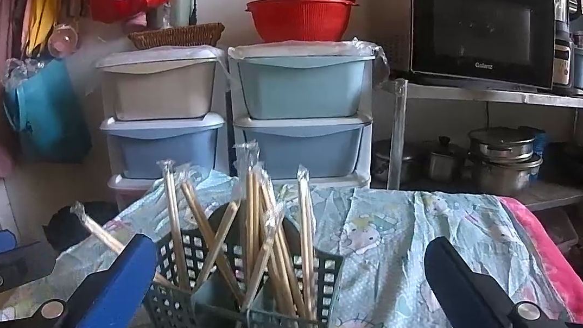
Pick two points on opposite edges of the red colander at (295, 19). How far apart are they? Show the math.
Real span ~ 24.7 cm
Edges: (252, 20), (350, 18)
Apparent span = sqrt((350 - 252)**2 + (20 - 18)**2) = 98 px
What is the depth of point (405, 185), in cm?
101.3
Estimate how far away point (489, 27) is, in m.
0.658
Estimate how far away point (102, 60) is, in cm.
73.2
